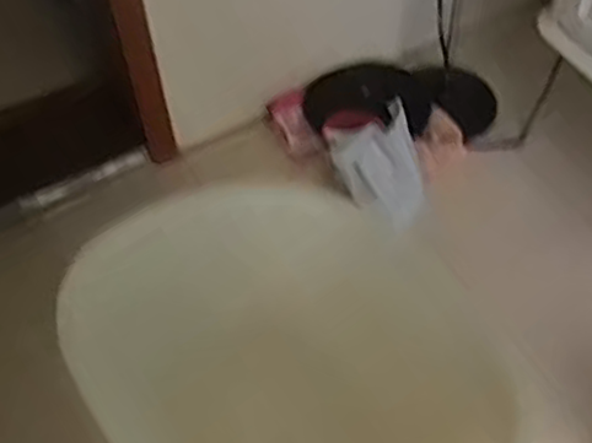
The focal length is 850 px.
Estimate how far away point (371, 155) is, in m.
1.447
